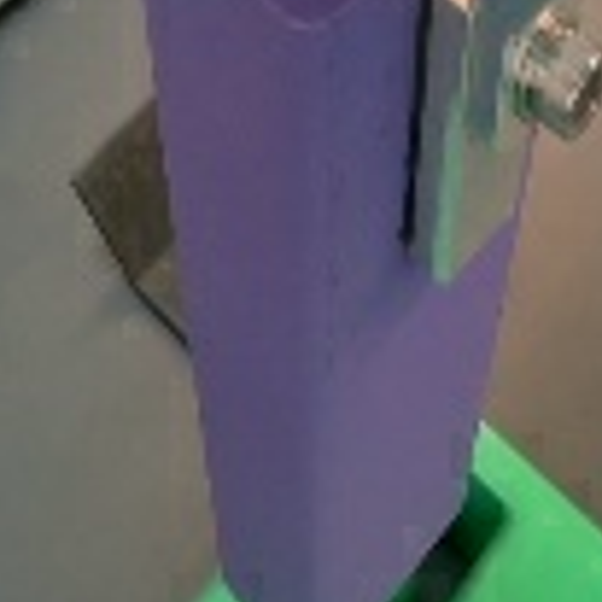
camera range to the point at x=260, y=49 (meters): 0.120
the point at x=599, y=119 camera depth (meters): 0.395
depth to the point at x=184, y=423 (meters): 0.354
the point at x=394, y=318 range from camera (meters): 0.162
